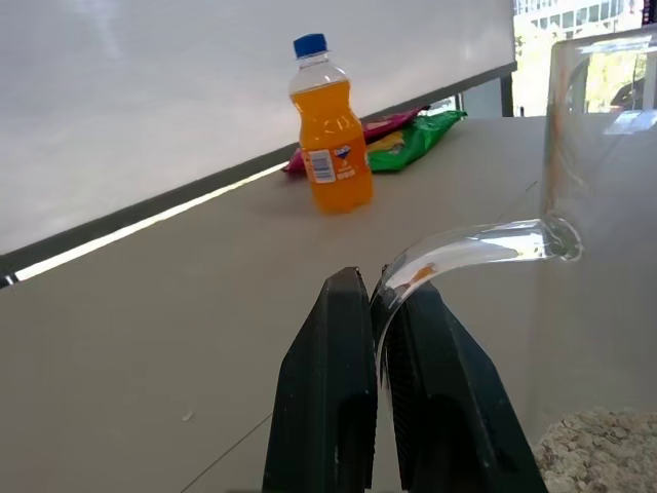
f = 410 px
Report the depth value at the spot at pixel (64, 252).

Somewhere near 23 inches.

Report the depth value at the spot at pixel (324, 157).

Somewhere near 15 inches.

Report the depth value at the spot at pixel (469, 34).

Somewhere near 41 inches.

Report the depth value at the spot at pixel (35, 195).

Somewhere near 21 inches.

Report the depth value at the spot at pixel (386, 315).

Somewhere near 3 inches.

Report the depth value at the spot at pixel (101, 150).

Somewhere near 23 inches.

